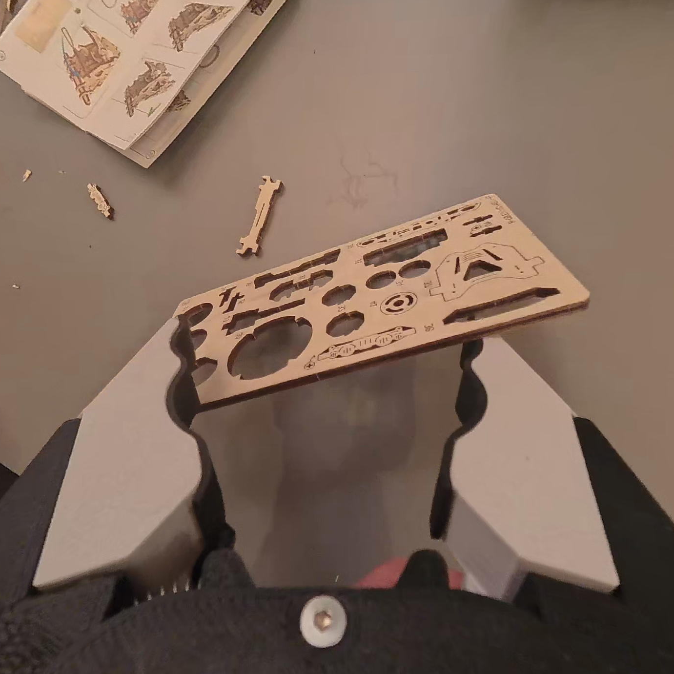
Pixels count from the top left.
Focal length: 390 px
Q1. Looking at this photo, what's the depth of point (27, 365) in centimetres? A rough figure will do.
A1. 24 centimetres

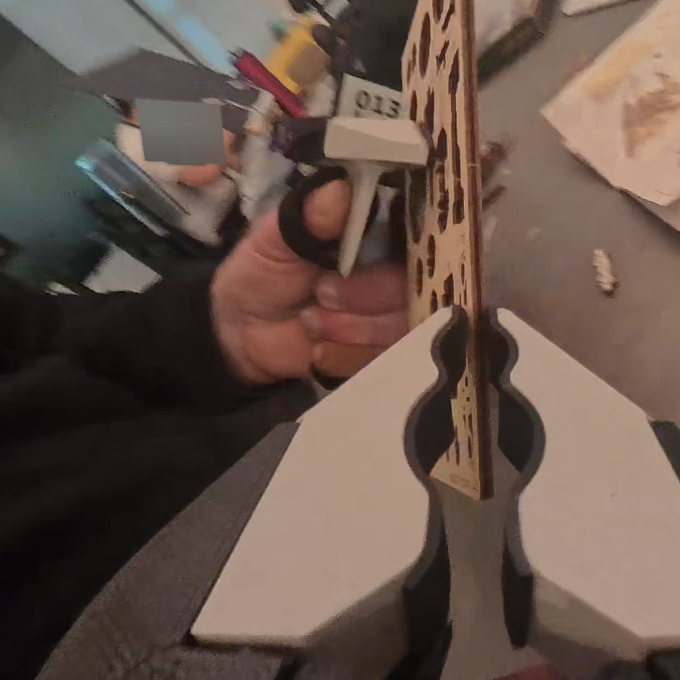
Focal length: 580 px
Q2. Looking at this photo, what's the depth of point (113, 366) in centimetres? A rough figure will do.
A2. 38 centimetres

